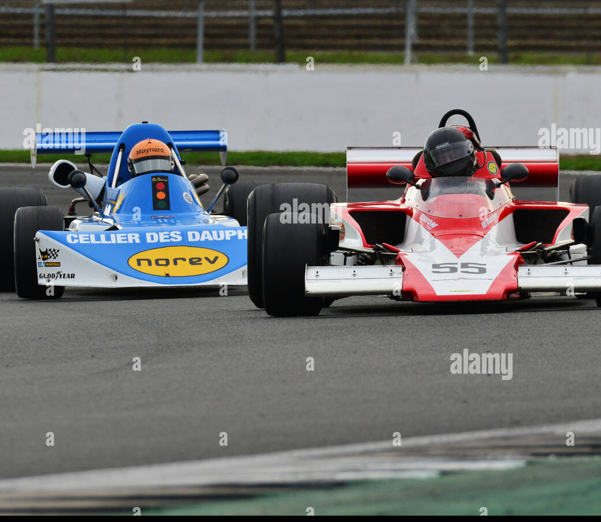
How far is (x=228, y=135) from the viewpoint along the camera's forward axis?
18.3m

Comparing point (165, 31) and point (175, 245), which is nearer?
point (175, 245)

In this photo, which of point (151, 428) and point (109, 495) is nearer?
point (109, 495)

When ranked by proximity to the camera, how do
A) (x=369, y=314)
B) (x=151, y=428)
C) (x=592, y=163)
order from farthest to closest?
(x=592, y=163), (x=369, y=314), (x=151, y=428)

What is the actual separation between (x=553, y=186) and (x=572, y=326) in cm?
282

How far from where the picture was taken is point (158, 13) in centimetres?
2128

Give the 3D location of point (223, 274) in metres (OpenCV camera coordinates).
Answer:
(-0.54, 0.09, 9.84)

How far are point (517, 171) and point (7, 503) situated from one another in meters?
5.29

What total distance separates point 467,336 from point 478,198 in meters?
1.75

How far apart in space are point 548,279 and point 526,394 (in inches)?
84.3

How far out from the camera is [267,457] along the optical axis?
4.95 meters

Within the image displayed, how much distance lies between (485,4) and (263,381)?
50.8 feet

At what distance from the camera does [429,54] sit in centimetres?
2124

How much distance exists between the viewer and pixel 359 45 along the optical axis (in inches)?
868

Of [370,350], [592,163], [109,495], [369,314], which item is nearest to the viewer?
[109,495]

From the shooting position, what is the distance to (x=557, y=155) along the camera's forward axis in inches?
403

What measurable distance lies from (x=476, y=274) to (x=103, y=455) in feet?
11.4

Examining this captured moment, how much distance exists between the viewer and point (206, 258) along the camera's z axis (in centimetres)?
989

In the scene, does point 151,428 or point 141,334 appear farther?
point 141,334

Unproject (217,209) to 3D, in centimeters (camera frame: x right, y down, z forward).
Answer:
(-96, -59, 1647)

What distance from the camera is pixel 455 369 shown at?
21.3ft

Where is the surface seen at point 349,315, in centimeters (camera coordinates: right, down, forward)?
(30, 33, 860)
